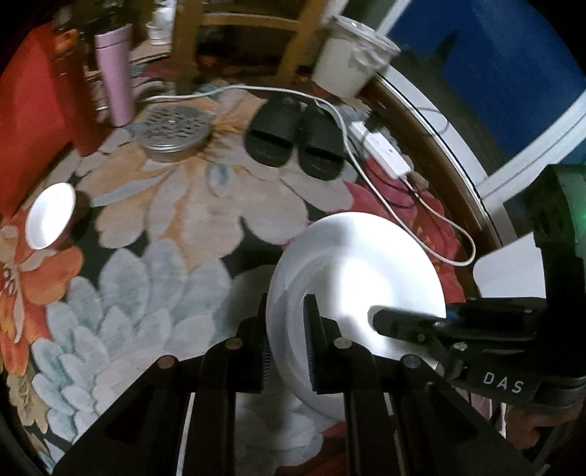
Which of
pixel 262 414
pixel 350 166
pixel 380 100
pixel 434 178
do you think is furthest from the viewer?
pixel 380 100

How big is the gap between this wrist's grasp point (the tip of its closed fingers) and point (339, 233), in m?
0.049

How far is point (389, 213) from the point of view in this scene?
44.6cm

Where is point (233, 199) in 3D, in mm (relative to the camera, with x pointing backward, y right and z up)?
(-339, -92, 70)

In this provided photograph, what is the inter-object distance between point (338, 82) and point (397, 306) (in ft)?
2.243

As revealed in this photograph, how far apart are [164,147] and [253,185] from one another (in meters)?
0.165

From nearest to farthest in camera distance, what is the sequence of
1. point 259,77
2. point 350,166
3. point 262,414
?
point 262,414
point 350,166
point 259,77

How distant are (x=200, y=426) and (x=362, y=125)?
0.625 meters

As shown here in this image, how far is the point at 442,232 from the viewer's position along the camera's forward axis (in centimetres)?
50.3

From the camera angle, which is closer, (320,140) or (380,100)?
(320,140)

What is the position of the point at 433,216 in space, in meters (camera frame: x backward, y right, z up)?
(-0.511, 0.373, 0.072)

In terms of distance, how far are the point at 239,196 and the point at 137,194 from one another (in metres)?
0.169

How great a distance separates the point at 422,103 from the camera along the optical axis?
20.52 inches

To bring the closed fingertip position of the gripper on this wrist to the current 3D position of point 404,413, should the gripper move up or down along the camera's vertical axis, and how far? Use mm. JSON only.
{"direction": "down", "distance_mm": 16}

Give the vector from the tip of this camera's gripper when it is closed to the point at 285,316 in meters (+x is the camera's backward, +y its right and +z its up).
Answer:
(0.030, -0.003, 0.001)

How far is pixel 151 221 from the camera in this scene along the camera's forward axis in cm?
28.1

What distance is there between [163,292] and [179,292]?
2.2 centimetres

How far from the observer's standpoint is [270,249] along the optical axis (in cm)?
32.7

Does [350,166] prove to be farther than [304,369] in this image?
Yes

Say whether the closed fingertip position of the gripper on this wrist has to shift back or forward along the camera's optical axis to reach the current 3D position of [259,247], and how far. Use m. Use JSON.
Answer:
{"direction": "forward", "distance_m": 0.193}

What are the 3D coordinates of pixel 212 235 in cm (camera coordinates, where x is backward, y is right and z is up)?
(-30.6, -11.3, 1.2)

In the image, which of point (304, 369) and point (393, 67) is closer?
point (304, 369)

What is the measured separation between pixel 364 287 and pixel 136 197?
1.111 feet

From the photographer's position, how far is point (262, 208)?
350 millimetres

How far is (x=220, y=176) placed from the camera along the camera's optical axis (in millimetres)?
348

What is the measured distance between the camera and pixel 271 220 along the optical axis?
0.347 metres

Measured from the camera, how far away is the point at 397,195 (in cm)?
48.3
